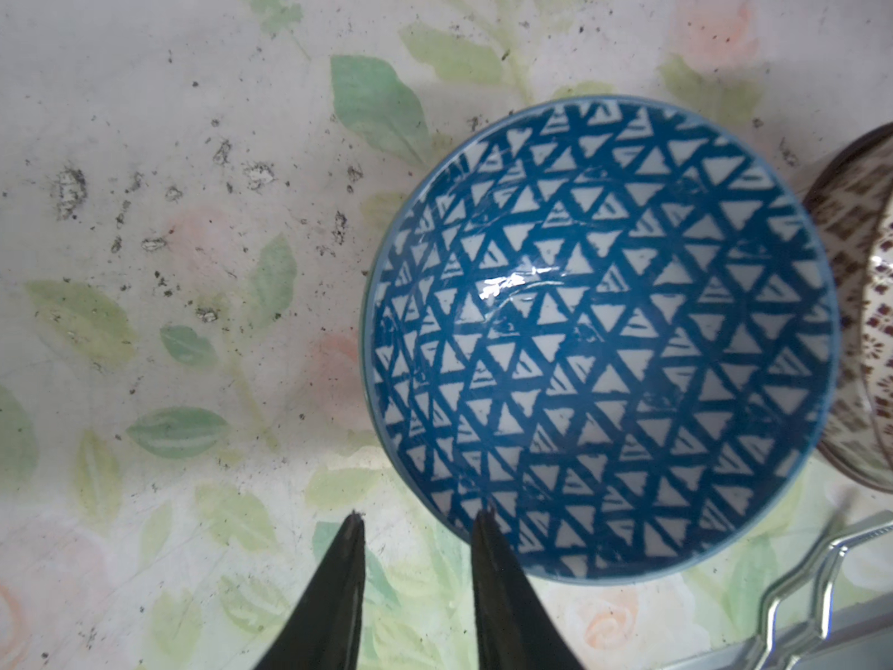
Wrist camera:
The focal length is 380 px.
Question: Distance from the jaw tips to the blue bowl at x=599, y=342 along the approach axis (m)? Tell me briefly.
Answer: Estimated 0.060 m.

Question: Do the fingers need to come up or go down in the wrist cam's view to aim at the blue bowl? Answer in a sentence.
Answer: Go up.

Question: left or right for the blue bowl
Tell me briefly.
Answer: Right, I think.

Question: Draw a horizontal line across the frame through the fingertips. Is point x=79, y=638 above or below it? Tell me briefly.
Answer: In the frame, point x=79, y=638 is below the fingertips.

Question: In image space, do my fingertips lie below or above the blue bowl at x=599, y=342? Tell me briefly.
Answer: The fingertips appear below the blue bowl at x=599, y=342 in the picture.

